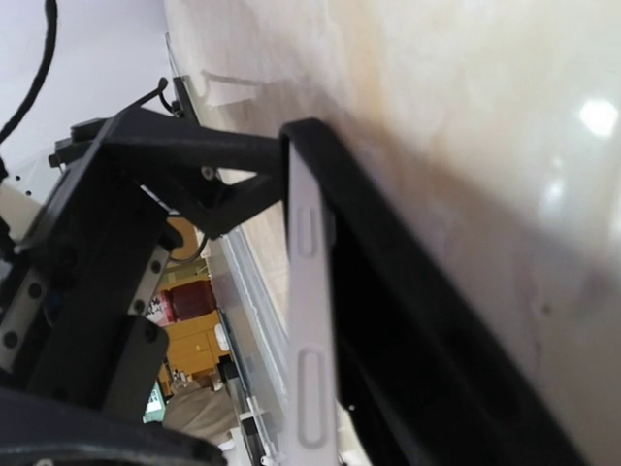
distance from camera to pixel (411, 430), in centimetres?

9.8

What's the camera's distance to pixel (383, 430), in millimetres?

113

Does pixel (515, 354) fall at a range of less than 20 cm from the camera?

yes

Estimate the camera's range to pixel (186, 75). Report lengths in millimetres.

505

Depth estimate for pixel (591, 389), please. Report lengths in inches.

2.6

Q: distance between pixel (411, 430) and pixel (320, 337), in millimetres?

36

